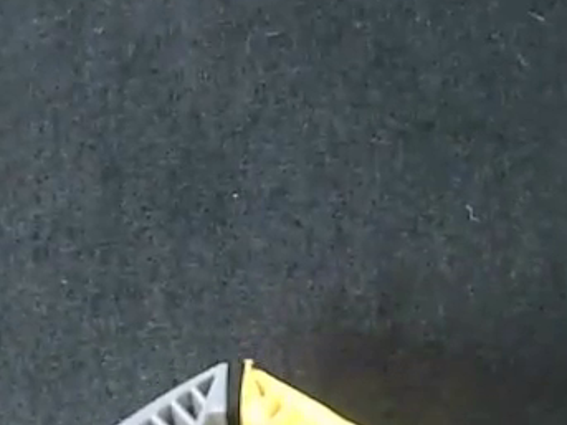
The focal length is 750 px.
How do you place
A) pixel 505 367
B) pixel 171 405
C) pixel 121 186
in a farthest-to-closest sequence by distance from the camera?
1. pixel 121 186
2. pixel 505 367
3. pixel 171 405

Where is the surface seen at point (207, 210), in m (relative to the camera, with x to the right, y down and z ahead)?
(-0.015, 0.000, 0.150)

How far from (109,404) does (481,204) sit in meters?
0.081

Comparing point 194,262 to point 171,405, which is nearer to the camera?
point 171,405

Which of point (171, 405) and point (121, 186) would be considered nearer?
point (171, 405)

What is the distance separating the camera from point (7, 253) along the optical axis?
15.6cm

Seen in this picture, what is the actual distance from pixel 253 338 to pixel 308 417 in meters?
0.034

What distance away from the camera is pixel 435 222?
142 millimetres

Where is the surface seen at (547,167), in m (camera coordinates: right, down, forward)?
(0.049, -0.008, 0.141)

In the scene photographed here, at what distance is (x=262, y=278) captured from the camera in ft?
0.477

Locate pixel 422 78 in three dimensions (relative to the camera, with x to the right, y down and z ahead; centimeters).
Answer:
(2.7, -2.6, 14.9)

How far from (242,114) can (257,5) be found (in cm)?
2.3

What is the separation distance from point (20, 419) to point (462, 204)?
0.315ft

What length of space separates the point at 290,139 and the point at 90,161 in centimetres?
4.2

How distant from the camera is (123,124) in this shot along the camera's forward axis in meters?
0.158

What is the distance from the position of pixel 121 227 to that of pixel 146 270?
11 millimetres

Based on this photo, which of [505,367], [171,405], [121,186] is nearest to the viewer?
[171,405]

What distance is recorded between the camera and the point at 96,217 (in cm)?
15.4

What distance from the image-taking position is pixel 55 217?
15.6 cm

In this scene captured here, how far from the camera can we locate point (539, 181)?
0.462ft

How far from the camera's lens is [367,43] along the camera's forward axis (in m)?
0.153

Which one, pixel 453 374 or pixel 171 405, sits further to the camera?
pixel 453 374

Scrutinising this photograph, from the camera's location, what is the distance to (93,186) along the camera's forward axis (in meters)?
0.156
